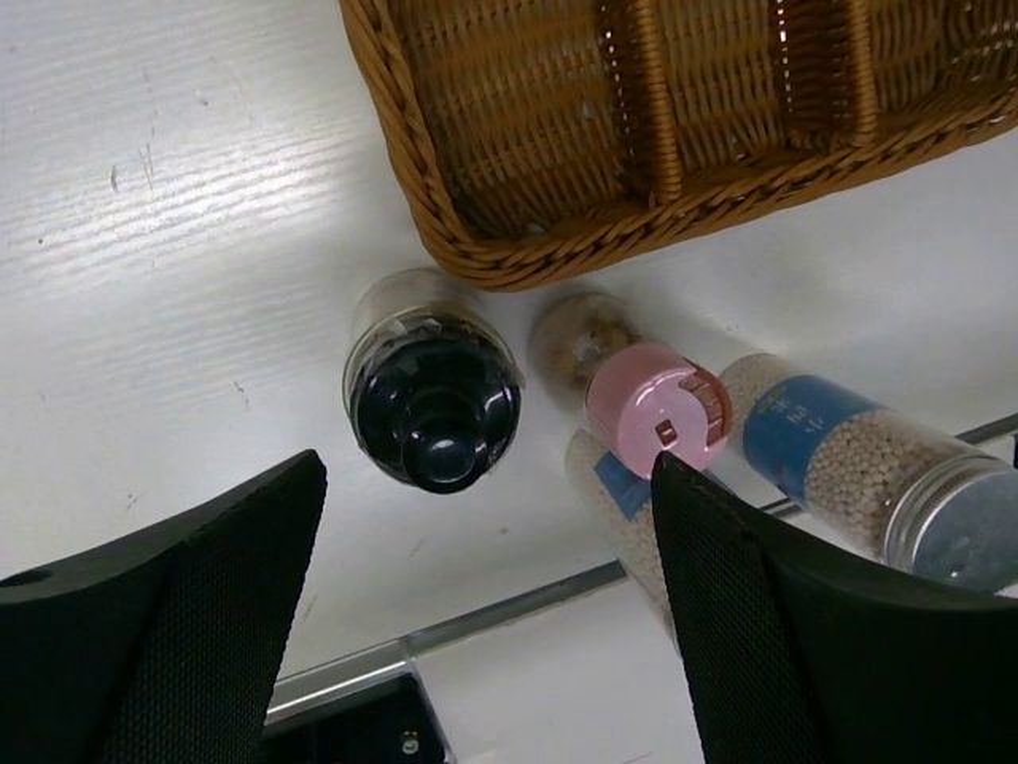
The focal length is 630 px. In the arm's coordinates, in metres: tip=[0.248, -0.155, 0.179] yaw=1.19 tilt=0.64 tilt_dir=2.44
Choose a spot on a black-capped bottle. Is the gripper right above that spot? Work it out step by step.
Black-capped bottle: at (433, 398)
Going straight down, the gripper lands at: (458, 407)
Offset right in the image ≈ -0.007 m
Offset up in the image ≈ 0.001 m
Image right, in the arm's axes = (cos(yaw), sin(yaw)) = (cos(1.19), sin(1.19)) = (0.372, 0.928)
Image up, in the arm's axes = (-sin(yaw), cos(yaw)) = (-0.928, 0.372)
Move = offset right × image right + offset up × image up = -0.007 × (0.372, 0.928) + 0.001 × (-0.928, 0.372) = (-0.004, -0.006) m
Goal = tip + move = (0.248, -0.155) + (-0.004, -0.006) = (0.244, -0.161) m
Length of the move = √((-0.004)² + (-0.006)²) = 0.007 m
Lined up (within 0.02 m)? 0.007 < 0.02, so yes
